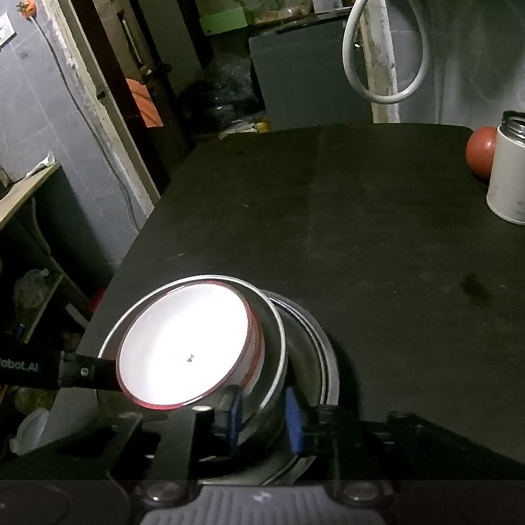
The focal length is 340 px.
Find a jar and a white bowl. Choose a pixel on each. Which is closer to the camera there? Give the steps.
Jar: at (522, 167), depth ≈ 23.9 cm
White bowl: at (186, 344), depth ≈ 17.5 cm
Depths: 17.5 < 23.9
Closer: white bowl
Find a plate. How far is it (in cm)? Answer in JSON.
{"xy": [320, 360], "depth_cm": 19.4}
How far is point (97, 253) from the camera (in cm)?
122.8
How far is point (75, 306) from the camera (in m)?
1.29
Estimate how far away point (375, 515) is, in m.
0.05
